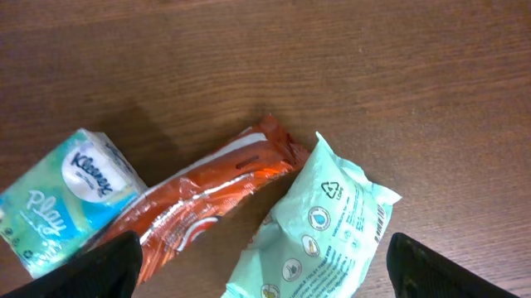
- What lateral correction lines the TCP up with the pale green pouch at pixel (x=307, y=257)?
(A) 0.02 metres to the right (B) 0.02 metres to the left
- (A)
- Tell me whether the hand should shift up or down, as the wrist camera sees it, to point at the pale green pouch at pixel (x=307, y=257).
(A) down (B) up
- (A)
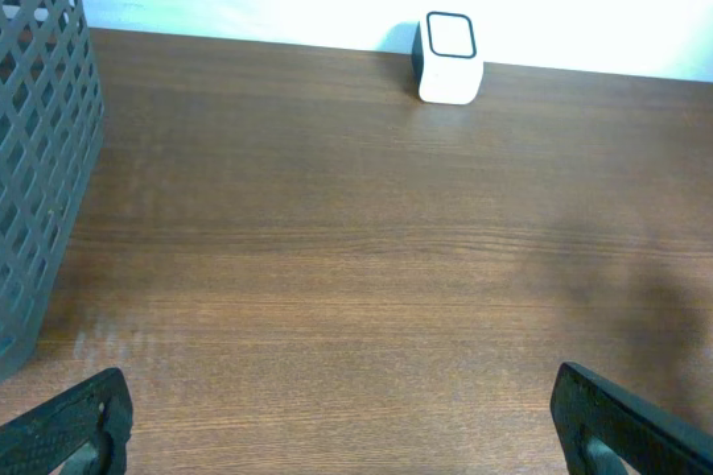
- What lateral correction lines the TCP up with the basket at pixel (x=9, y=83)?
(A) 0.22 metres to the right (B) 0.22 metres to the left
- (B)
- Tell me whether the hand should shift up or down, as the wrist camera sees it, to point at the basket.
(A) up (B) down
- (A)
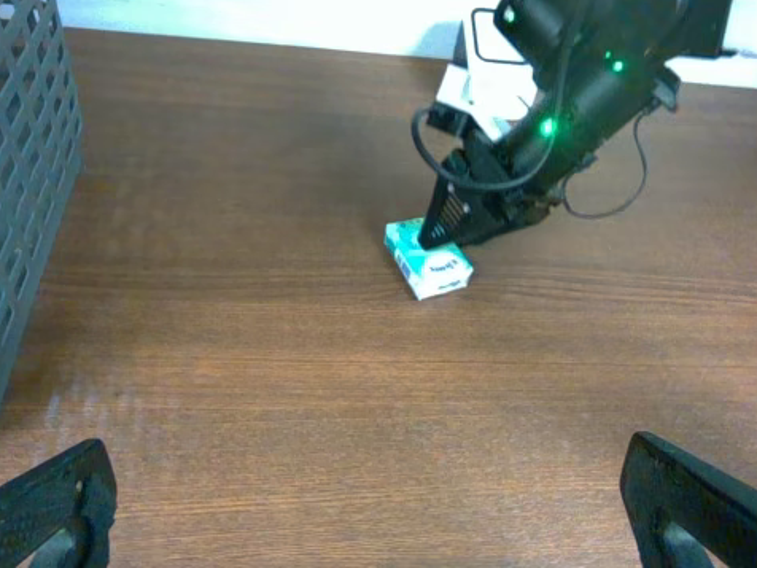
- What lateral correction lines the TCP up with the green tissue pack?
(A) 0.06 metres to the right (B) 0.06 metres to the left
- (A)
